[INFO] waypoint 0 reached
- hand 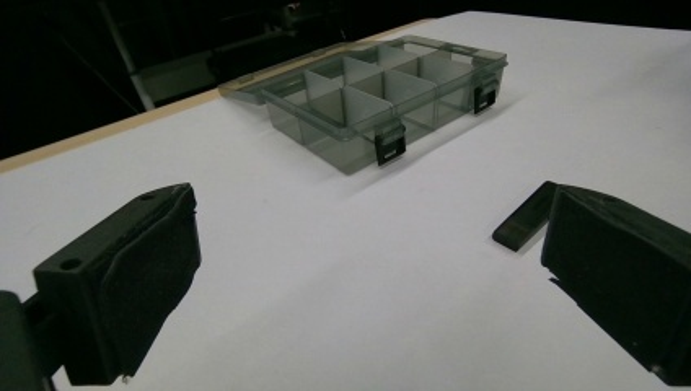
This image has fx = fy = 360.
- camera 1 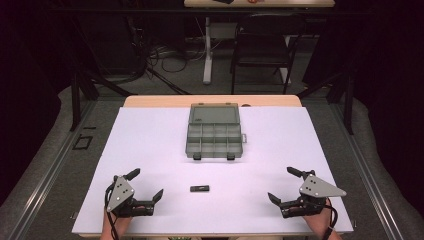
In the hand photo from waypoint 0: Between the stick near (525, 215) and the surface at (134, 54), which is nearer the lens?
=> the stick near (525, 215)
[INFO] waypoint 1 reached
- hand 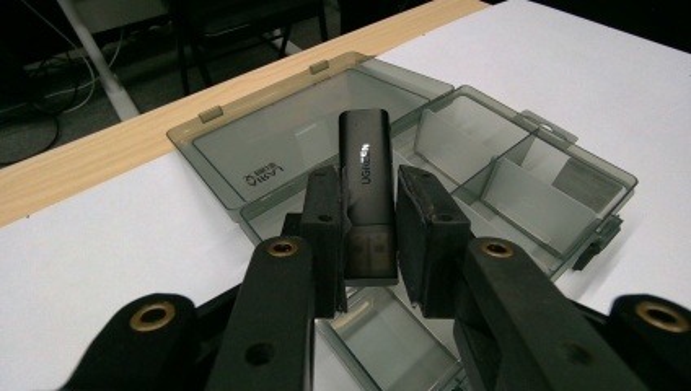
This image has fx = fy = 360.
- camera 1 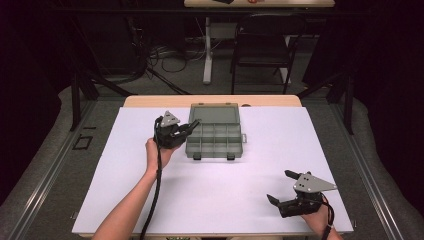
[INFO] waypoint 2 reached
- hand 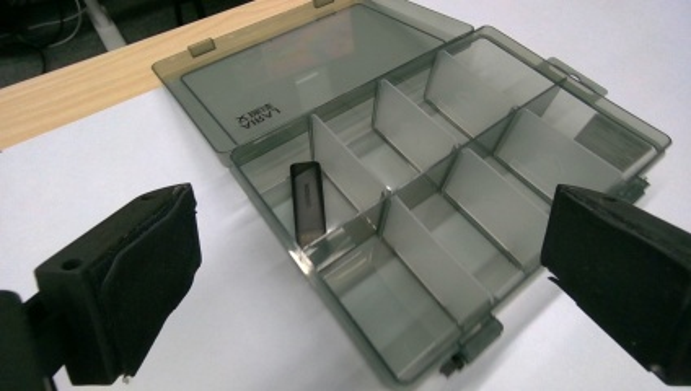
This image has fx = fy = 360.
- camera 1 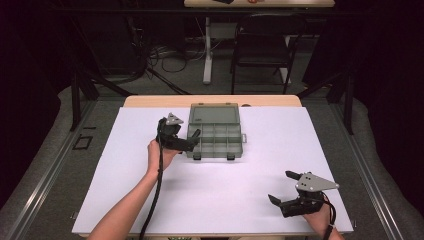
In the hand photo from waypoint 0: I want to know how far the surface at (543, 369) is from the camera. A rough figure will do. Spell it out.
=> one hundred forty-seven millimetres
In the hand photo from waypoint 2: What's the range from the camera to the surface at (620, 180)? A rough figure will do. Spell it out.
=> one hundred seventy millimetres
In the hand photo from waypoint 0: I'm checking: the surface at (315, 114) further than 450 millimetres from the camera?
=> no
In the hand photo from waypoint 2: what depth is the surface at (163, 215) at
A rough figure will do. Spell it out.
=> seventy-seven millimetres
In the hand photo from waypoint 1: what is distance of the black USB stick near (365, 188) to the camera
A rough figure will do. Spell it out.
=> one hundred four millimetres
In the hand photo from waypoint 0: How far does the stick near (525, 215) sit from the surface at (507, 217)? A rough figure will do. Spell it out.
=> twelve millimetres
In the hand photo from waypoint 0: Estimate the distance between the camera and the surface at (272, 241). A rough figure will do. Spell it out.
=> two hundred twenty-two millimetres
